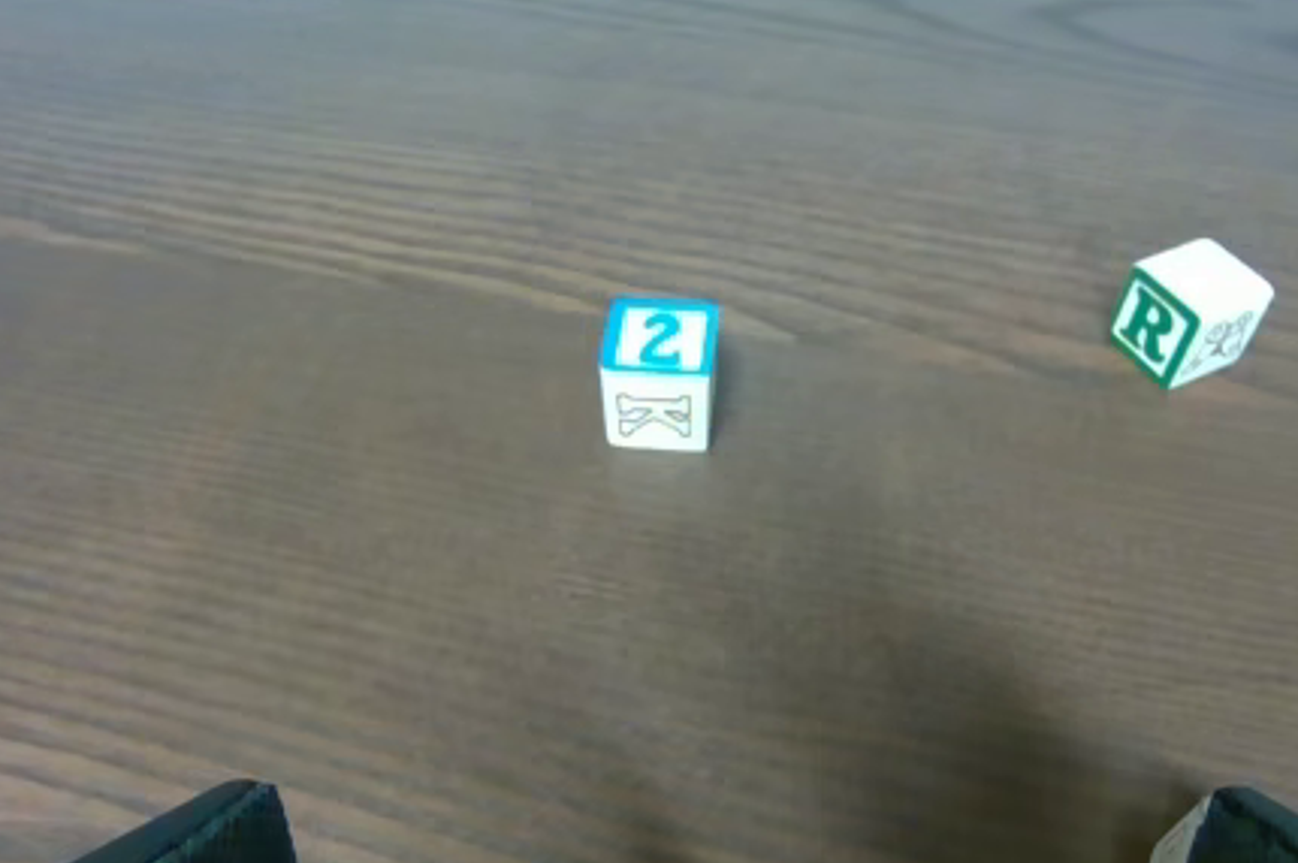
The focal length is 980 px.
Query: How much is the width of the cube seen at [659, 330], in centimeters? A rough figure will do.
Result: 3
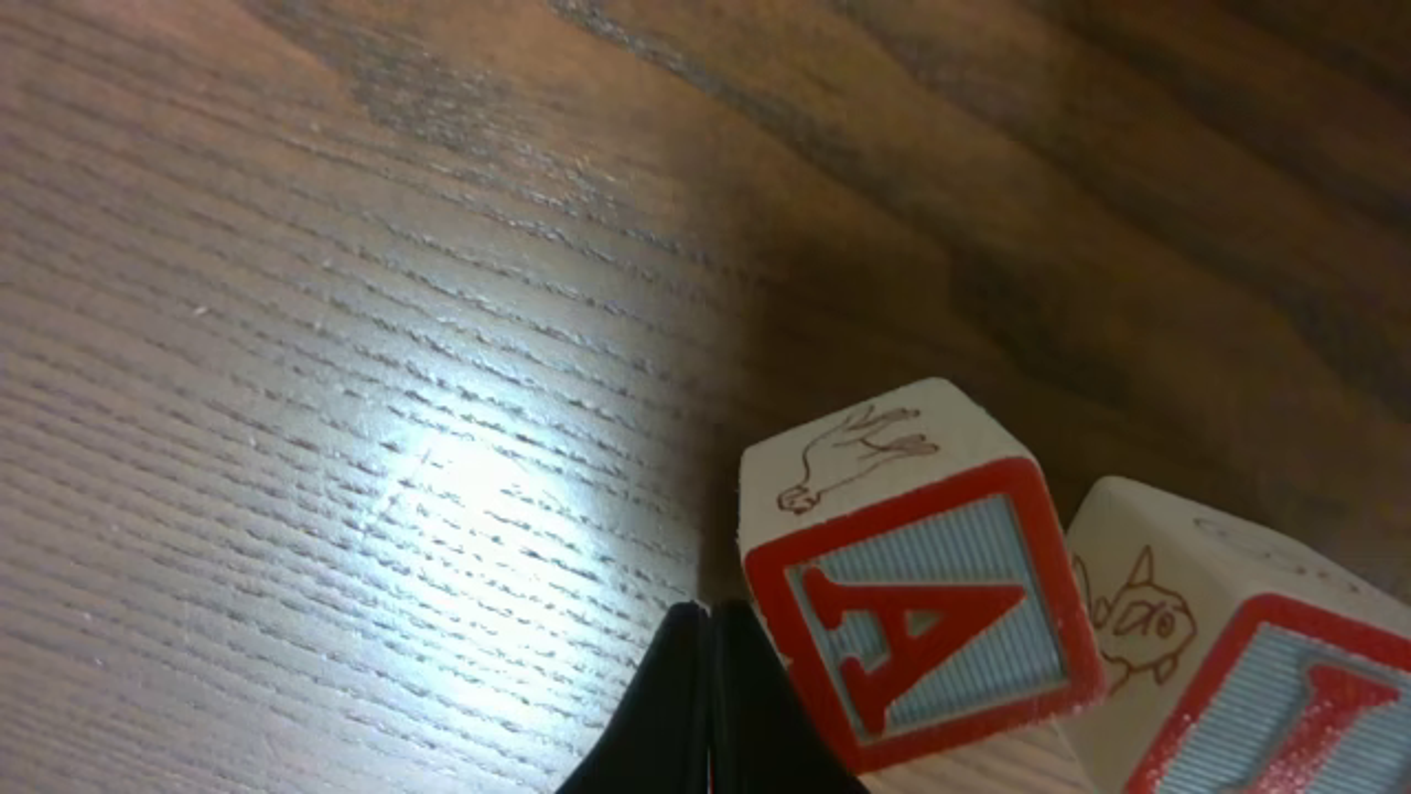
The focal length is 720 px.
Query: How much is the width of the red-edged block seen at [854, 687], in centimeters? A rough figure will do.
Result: 3
